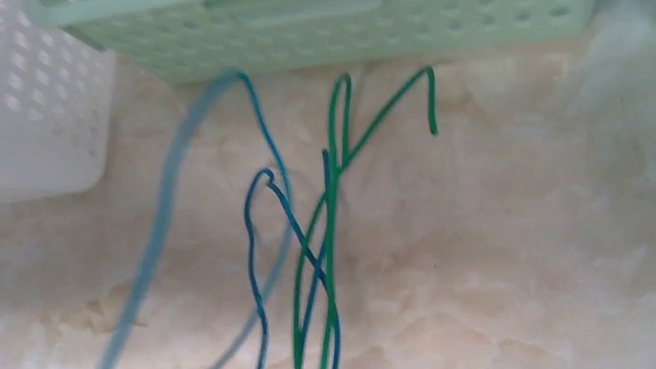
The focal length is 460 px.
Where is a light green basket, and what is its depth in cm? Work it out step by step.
Pixel: (190, 12)
Edge pixels: (32, 15), (590, 15)
Size in the image = 590 - 32 = 558 px
Actual size ≈ 24.3 cm
Depth = focal length × actual size / size in the image = 460 × 24.3 / 558 = 20.0 cm
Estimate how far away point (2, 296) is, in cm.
28.6
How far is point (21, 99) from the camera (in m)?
0.21
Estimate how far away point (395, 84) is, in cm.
23.6
